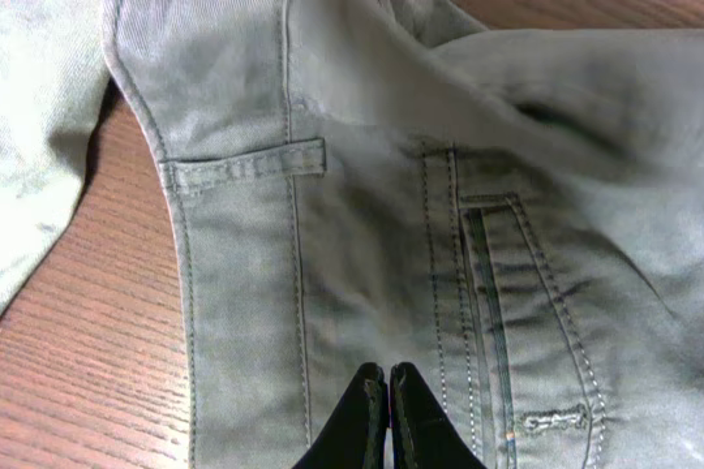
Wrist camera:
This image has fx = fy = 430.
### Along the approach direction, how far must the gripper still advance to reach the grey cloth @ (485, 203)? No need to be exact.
5 centimeters

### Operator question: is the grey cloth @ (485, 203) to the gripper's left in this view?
no

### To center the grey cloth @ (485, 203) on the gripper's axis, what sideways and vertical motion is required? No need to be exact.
3 centimeters right, 2 centimeters up

